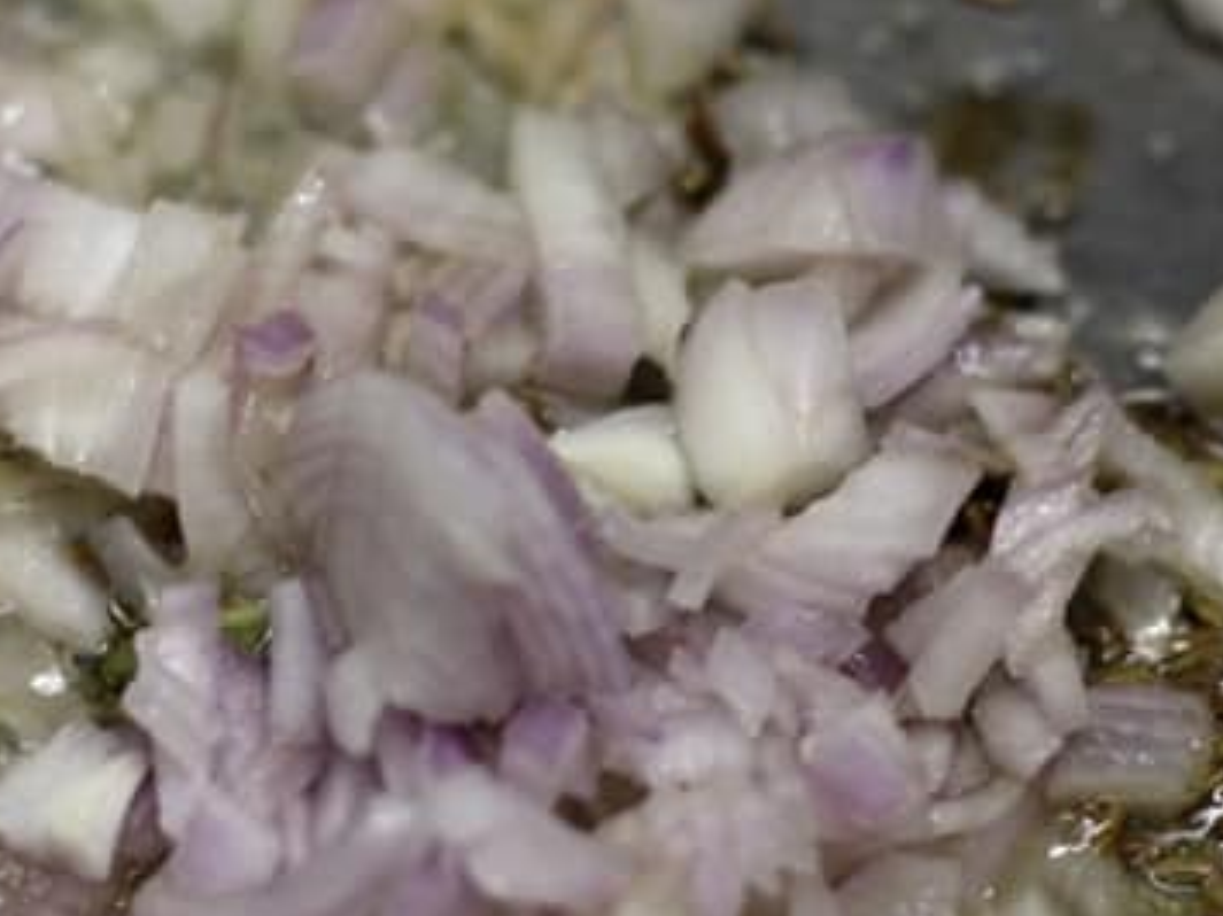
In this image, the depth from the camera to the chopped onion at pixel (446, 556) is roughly 23cm.
